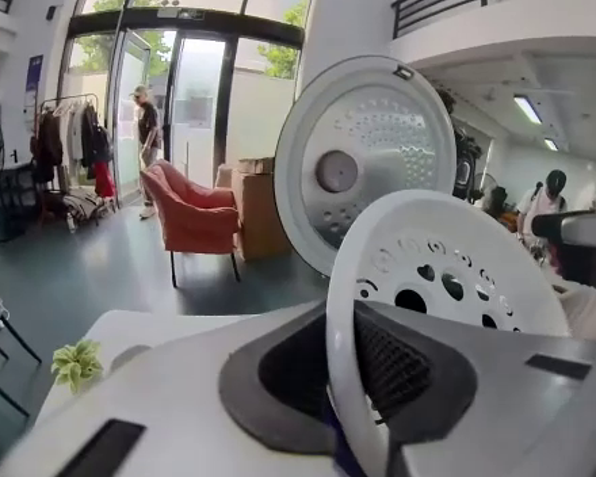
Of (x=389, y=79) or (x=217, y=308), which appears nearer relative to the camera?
(x=389, y=79)

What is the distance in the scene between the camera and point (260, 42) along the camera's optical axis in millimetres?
2016

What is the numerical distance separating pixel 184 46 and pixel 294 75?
5.076ft

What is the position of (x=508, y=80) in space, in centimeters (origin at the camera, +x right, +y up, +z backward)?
(278.5, 205.2, -130.7)

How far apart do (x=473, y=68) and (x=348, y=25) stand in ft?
6.40

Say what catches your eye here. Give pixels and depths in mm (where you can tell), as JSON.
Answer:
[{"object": "red armchair", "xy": [190, 213], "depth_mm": 1332}, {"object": "steamer tray", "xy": [453, 260]}]

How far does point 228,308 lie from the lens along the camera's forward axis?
1.40 metres

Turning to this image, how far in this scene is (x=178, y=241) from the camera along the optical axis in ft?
4.72

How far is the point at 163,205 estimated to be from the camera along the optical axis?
1271 millimetres

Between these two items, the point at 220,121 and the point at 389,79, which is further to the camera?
the point at 220,121

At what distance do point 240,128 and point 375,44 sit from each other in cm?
231.4

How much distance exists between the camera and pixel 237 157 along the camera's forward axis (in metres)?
2.72

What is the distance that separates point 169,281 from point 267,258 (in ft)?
2.79

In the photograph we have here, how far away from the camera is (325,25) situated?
1839mm

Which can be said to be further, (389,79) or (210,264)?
(210,264)

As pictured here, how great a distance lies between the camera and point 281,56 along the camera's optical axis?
85.60 inches

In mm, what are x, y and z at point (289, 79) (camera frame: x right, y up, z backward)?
(-213, 2214, -2366)

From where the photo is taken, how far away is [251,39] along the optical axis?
1.97 meters
